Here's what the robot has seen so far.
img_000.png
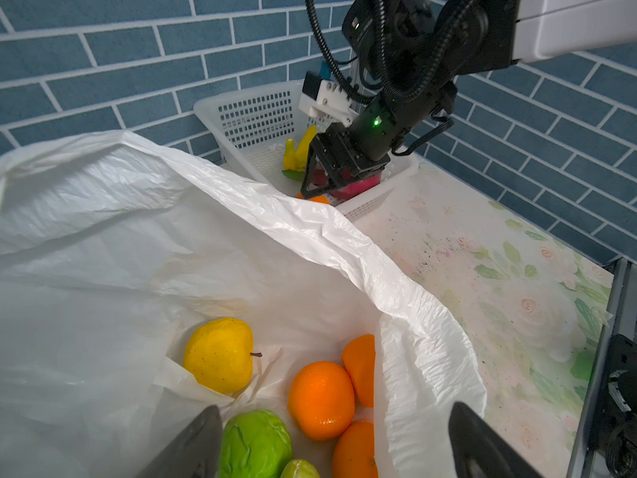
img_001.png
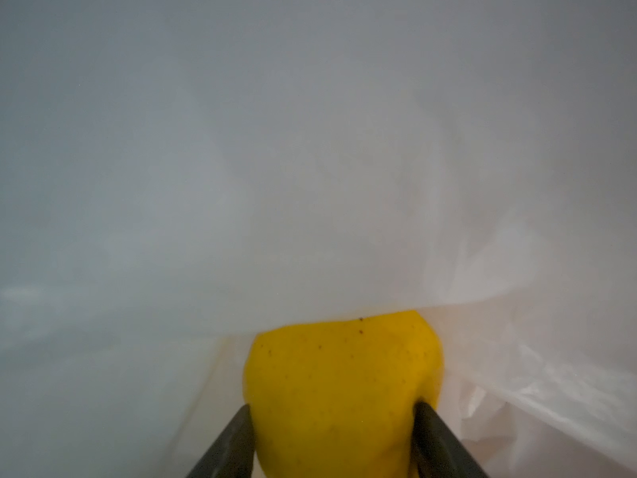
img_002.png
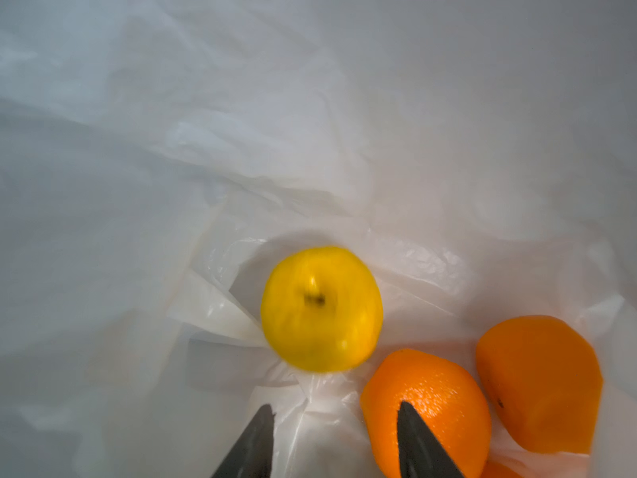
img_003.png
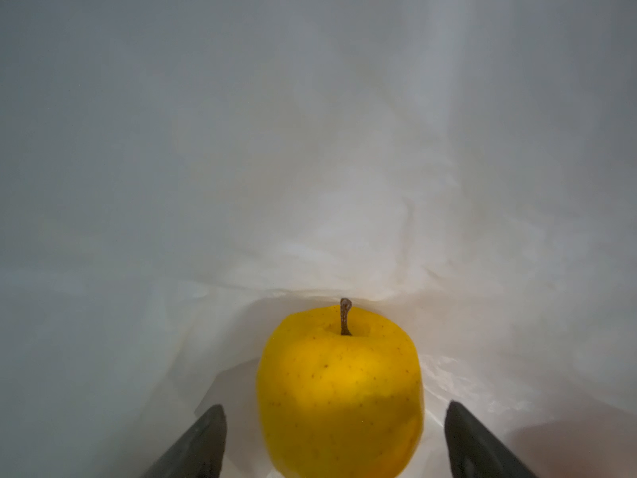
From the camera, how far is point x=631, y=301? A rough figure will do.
About 171 millimeters.
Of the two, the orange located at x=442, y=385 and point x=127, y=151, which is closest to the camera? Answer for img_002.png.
The orange located at x=442, y=385.
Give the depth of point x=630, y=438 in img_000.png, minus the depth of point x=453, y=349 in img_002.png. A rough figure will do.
105 millimeters.
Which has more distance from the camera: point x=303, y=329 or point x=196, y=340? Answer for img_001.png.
Point x=196, y=340.
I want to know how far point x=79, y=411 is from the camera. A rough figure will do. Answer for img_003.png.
About 161 millimeters.
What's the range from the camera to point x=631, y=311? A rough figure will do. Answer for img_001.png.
About 101 millimeters.
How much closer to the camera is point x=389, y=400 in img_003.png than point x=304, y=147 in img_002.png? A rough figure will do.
172 millimeters.
